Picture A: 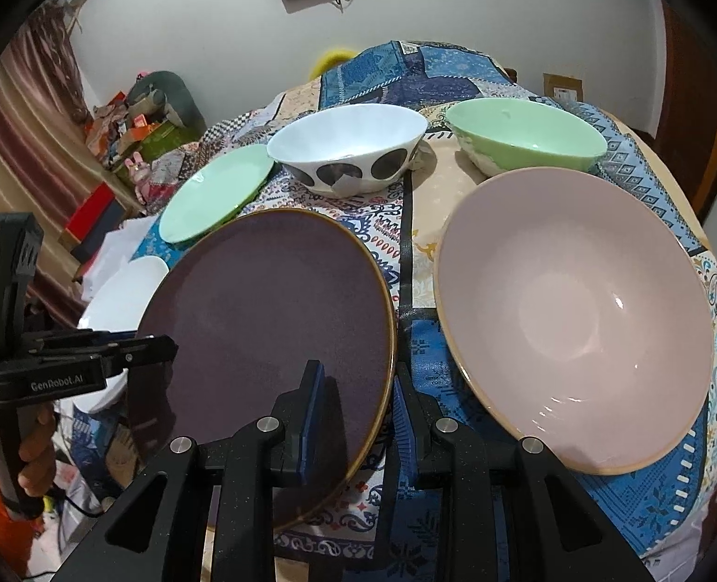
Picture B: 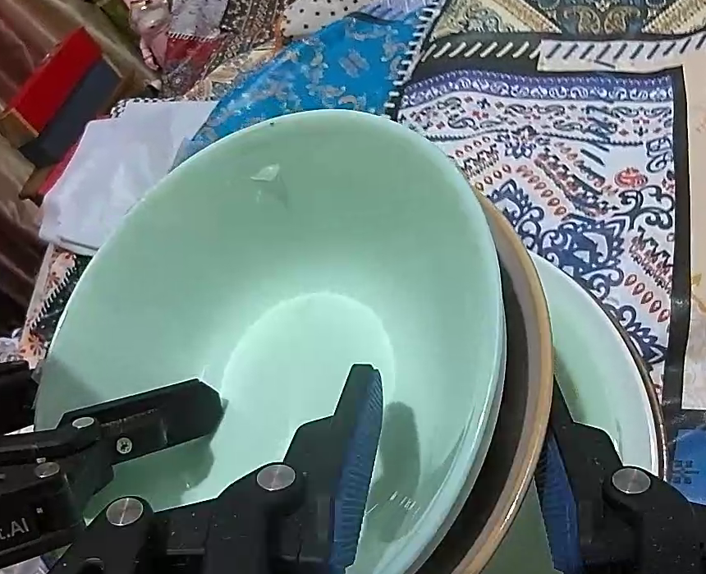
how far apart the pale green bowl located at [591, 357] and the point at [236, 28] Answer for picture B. 1003 mm.
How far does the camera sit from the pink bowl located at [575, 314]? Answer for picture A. 125 mm.
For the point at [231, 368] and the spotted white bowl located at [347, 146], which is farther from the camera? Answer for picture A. The spotted white bowl located at [347, 146].
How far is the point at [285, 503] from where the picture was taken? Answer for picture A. 91 mm.
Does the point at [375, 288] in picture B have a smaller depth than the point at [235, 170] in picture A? Yep.
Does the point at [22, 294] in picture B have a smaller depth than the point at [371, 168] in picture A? Nope.
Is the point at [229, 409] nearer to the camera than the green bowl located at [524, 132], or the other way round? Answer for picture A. The point at [229, 409].
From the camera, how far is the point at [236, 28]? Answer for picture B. 924 mm.
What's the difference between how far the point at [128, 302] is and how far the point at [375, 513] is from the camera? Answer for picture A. 158 mm.
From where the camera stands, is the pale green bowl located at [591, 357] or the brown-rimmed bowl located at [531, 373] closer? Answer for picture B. The brown-rimmed bowl.
